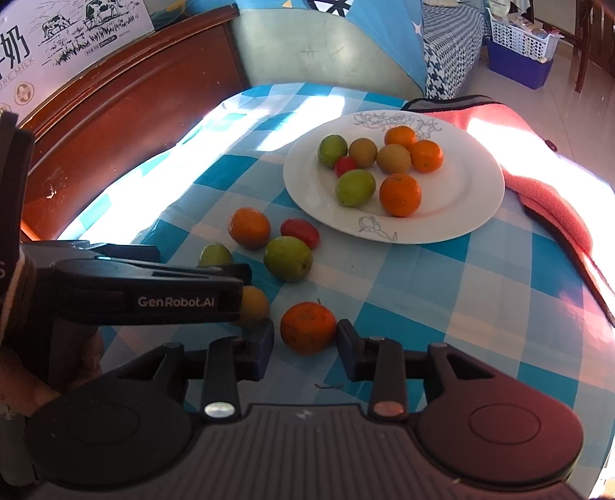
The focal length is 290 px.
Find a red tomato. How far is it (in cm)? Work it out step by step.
Pixel: (298, 228)
Opposite edges: (282, 222), (319, 239)
Size in pixels = sqrt((319 - 282)**2 + (239 - 222)**2) = 41 px
True size ~ 3.0 cm
Distance = focal length * true size / size in pixels = 290 * 3.0 / 41 = 21.2 cm
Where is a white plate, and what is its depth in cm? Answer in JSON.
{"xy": [462, 195], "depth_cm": 20.7}
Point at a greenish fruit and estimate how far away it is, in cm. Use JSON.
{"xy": [355, 188], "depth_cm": 20.7}
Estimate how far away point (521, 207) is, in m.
0.20
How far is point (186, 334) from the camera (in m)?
0.19
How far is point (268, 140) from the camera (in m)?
0.32
